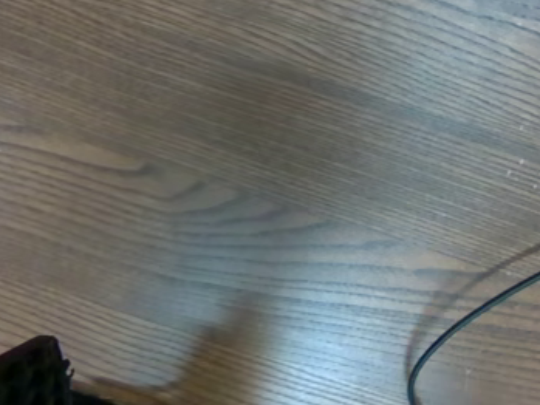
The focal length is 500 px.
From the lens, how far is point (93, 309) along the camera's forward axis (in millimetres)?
400

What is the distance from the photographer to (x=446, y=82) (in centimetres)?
31.5

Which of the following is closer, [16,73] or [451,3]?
[451,3]

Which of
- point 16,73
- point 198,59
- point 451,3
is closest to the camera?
point 451,3

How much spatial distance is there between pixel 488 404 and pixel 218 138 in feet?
0.927

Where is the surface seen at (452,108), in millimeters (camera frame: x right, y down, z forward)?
(119, -61, 318)

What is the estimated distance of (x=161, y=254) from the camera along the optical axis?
37.8 centimetres

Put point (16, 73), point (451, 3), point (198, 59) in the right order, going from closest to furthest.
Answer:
1. point (451, 3)
2. point (198, 59)
3. point (16, 73)

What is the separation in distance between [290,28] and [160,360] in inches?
10.57

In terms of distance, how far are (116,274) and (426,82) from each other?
262 mm

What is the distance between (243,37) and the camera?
12.86 inches

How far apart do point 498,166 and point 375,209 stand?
0.087 meters

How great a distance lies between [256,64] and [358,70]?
67 mm

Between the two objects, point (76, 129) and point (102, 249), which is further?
point (102, 249)

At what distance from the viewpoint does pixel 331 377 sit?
1.264 feet

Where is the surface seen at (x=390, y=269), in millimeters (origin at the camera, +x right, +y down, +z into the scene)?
(86, 48, 355)

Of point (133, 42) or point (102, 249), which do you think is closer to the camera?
point (133, 42)

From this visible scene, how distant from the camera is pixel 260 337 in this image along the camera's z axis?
0.385m

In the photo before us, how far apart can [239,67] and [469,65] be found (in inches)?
5.87

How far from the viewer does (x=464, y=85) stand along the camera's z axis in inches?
12.33

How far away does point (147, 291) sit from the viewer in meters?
0.388

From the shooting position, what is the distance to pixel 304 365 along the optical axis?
38.6 cm

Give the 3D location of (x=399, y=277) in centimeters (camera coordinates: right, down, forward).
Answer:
(9.3, 5.4, 35.5)
